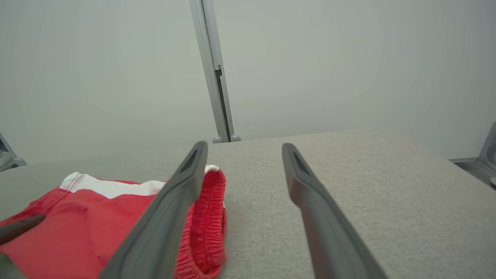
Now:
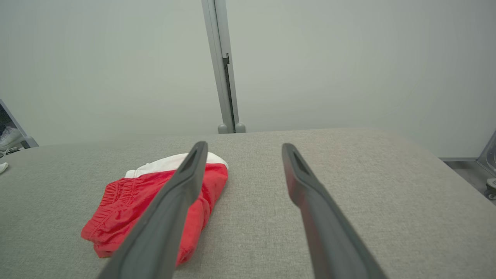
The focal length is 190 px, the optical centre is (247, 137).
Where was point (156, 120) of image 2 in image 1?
[150, 135]
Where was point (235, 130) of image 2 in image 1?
[230, 141]
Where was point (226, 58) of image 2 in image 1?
[218, 70]
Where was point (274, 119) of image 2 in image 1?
[269, 128]
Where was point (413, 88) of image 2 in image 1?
[404, 91]
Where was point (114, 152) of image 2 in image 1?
[103, 165]
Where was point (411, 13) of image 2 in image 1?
[395, 18]
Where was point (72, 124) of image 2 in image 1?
[64, 143]
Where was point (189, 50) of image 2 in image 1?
[182, 63]
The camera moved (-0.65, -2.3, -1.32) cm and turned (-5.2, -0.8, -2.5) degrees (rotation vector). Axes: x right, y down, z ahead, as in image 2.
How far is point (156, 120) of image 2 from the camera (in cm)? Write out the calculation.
In image 1: (150, 135)
Lens distortion: small
With the camera's turn undone = (150, 135) rotated by (5.2, 0.8, 2.5) degrees = (153, 114)
Shift in y = 114 - 120 = -6 px, too small to triangulate
Depth by eye ≈ 75.3 cm
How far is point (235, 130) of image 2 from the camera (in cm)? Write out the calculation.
In image 1: (230, 141)
Lens distortion: small
With the camera's turn undone = (230, 141) rotated by (5.2, 0.8, 2.5) degrees = (233, 123)
Shift in y = 123 - 130 = -7 px, too small to triangulate
Depth by eye ≈ 75.7 cm
